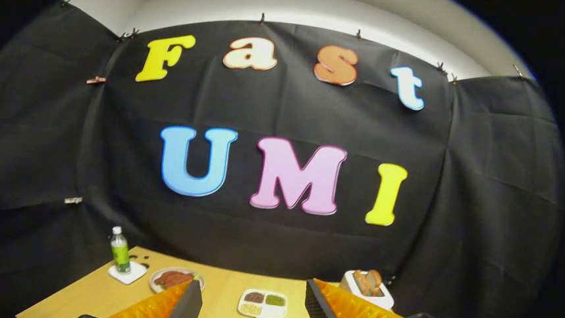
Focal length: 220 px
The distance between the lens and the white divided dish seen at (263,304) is 54.4 cm.
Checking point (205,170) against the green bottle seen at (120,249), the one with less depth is the green bottle seen at (120,249).
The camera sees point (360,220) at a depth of 84.2 cm.
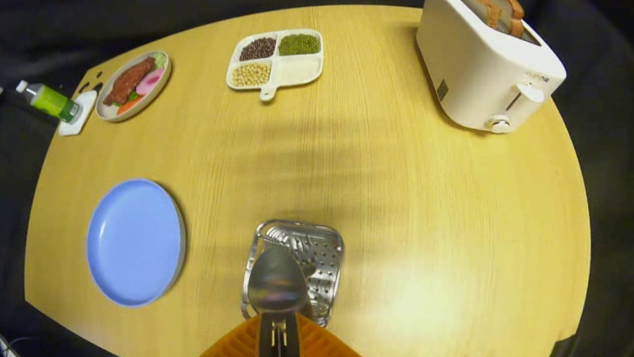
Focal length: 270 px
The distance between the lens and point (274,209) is 32.8 cm.
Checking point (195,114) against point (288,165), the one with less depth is point (288,165).
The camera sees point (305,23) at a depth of 48.3 cm.
